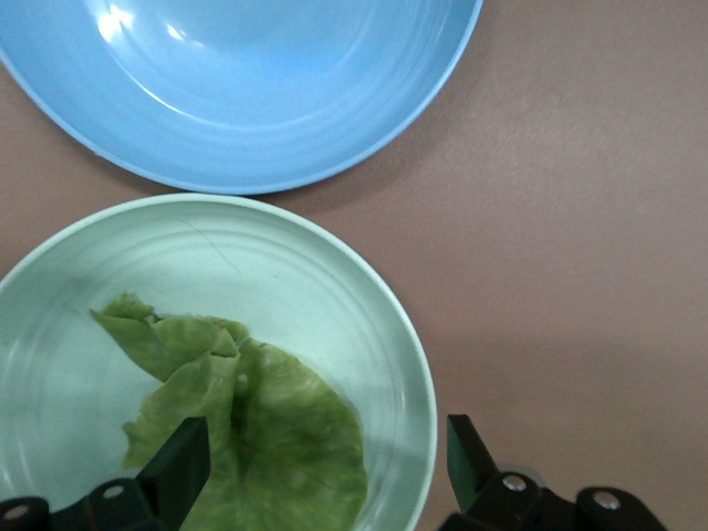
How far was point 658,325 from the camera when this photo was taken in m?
0.208

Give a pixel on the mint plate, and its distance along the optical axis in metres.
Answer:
(276, 266), 0.190 metres

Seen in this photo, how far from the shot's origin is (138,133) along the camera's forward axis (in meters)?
0.174

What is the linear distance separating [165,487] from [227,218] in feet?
0.335

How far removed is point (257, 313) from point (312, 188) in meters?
0.062

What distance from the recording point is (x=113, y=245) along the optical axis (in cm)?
17.9

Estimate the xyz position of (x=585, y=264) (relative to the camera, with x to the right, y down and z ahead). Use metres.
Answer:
(0.109, -0.001, 0.203)

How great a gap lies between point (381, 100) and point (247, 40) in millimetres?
64

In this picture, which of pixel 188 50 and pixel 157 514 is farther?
pixel 188 50

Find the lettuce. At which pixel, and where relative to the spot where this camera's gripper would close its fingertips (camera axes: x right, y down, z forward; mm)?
[253,431], offset (-34, 12, 23)

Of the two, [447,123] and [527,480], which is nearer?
[527,480]

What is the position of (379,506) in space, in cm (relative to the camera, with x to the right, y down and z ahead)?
(1.1, 10.9, 19.5)

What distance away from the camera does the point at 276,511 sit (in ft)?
0.612

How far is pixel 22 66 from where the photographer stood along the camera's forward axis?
0.160m

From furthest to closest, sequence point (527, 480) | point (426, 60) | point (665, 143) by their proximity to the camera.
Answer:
point (665, 143), point (426, 60), point (527, 480)

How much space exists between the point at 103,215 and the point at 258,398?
0.098 metres

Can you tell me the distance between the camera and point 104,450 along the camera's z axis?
195 millimetres

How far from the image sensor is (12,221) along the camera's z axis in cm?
19.2

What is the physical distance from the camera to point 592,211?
0.200m
